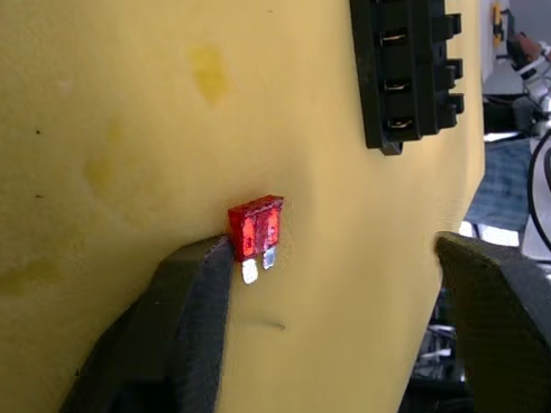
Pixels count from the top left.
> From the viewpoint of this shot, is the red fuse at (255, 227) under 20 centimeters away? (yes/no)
yes
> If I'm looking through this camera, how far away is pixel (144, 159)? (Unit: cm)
8.4
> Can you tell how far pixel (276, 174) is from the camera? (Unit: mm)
122
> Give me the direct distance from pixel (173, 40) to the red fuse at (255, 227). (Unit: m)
0.044
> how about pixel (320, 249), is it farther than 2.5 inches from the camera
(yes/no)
yes
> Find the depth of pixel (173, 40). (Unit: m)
0.090
